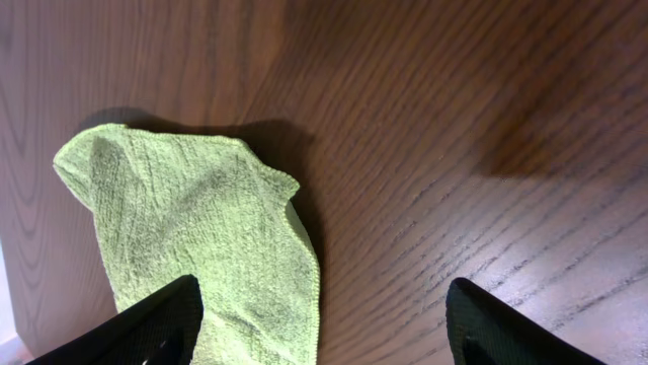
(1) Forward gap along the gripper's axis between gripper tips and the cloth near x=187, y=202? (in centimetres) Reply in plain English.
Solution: To be level with the cloth near x=187, y=202, the gripper must still advance 10.8cm.
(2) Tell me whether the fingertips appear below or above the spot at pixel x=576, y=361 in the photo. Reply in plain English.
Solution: In the photo, the fingertips are above the spot at pixel x=576, y=361.
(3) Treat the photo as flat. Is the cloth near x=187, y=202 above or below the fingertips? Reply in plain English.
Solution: The cloth near x=187, y=202 appears above the fingertips in the photo.
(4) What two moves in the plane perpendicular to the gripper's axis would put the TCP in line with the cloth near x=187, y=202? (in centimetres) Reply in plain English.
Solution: In the tool frame, pointing the fingers straight at the cloth near x=187, y=202 calls for a shift of 8.4cm left and 2.6cm down.
